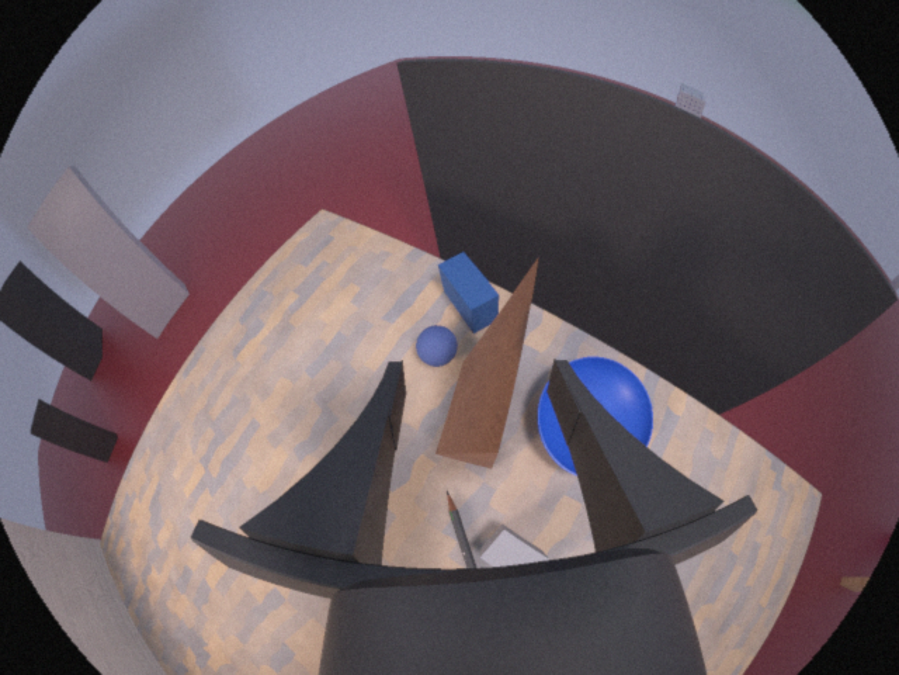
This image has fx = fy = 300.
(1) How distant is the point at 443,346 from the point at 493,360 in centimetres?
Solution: About 10.8 cm
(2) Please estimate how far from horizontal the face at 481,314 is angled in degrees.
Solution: About 89°
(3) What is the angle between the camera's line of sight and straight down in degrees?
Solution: About 28°
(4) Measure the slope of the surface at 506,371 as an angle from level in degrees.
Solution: About 72°
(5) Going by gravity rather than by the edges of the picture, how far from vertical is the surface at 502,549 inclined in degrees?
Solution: About 89°
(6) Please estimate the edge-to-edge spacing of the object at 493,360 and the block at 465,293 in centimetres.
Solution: About 3.3 cm
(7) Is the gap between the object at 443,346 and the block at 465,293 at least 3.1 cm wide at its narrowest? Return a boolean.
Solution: False
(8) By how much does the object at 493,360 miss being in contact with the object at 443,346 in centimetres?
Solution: About 1.0 cm
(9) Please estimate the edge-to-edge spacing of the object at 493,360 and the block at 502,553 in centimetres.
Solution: About 5.1 cm
